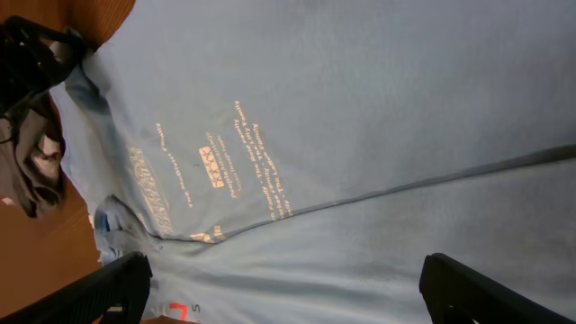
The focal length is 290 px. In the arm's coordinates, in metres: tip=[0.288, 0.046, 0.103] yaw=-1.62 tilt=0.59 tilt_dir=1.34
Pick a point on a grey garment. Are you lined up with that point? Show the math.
Grey garment: pixel (322, 266)
Going straight down, the gripper lands at: (384, 168)
Offset right in the image ≈ -0.039 m
Offset up in the image ≈ -0.092 m
Image right, in the arm's axes = (cos(yaw), sin(yaw)) = (cos(-1.62), sin(-1.62)) = (-0.049, -0.999)
Image up, in the arm's axes = (-sin(yaw), cos(yaw)) = (0.999, -0.049)
Move = offset right * image right + offset up * image up = -0.039 * (-0.049, -0.999) + (-0.092) * (0.999, -0.049) = (-0.090, 0.043) m
Target = tip + move = (0.288, 0.046) + (-0.090, 0.043) = (0.198, 0.089) m
Distance to move = sqrt((-0.090)^2 + 0.043^2) = 0.100 m
Lined up (within 0.02 m)? 0.100 >= 0.02, so no
